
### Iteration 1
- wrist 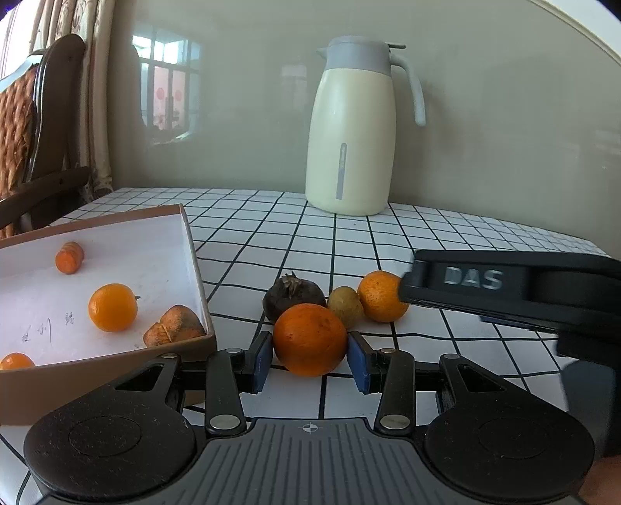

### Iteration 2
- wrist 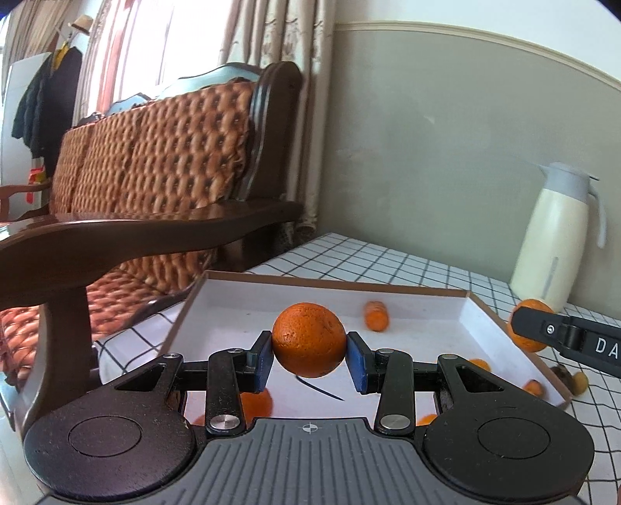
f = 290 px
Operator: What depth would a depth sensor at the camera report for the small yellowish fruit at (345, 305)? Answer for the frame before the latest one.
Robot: 0.192 metres.
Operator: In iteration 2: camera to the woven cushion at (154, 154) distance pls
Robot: 0.667 metres.
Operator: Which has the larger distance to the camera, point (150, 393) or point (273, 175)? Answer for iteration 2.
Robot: Point (273, 175).
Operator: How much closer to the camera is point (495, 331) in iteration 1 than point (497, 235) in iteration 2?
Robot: 0.335 metres.
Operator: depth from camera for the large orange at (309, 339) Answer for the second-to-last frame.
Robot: 0.128 metres.
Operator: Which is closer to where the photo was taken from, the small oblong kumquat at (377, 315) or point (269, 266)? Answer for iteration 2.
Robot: The small oblong kumquat at (377, 315).
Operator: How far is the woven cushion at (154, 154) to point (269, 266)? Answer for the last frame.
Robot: 0.519 metres.
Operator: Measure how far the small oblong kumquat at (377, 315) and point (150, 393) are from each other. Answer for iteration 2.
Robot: 0.271 metres.
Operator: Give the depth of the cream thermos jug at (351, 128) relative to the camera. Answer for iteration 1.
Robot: 0.359 metres.
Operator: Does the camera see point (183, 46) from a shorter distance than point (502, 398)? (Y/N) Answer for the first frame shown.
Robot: N.
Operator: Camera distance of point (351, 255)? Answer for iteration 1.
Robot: 0.306 metres.
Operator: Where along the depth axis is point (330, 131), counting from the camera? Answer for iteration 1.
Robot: 0.369 metres.
